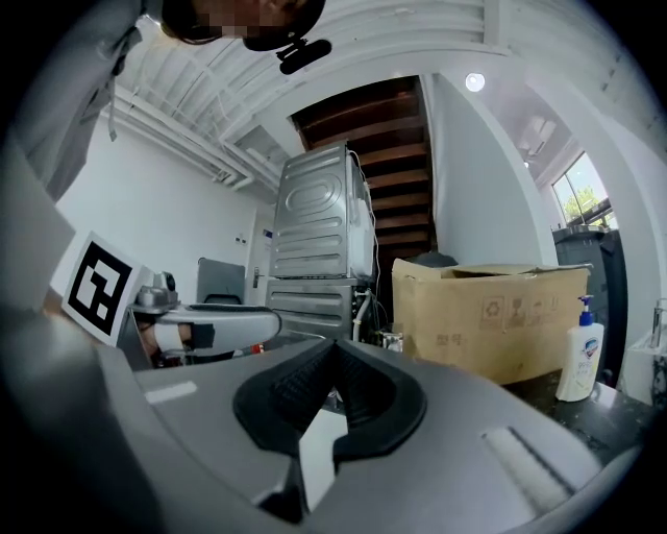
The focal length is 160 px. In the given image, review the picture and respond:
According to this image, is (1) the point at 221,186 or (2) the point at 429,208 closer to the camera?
(2) the point at 429,208

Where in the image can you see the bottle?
(581,360)

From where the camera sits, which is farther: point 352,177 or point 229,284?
point 229,284

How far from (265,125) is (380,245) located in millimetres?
2062

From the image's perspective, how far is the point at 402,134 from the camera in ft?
3.928

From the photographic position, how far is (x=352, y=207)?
780 mm

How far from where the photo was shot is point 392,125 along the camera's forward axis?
1160mm

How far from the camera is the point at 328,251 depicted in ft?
2.376

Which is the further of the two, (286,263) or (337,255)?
(286,263)

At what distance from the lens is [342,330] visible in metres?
0.633

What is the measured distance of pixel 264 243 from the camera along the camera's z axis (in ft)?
8.505

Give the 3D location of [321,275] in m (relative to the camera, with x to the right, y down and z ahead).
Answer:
(-0.065, 0.054, 0.717)

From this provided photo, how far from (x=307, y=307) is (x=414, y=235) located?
1876 mm

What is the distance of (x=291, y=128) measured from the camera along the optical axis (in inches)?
49.63

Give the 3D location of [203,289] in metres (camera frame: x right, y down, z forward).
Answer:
(-1.473, 0.283, 1.451)

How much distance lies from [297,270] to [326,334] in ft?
1.092

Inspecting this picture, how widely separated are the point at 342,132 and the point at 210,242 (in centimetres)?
206.5

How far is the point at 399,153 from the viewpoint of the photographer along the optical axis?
4.366 feet
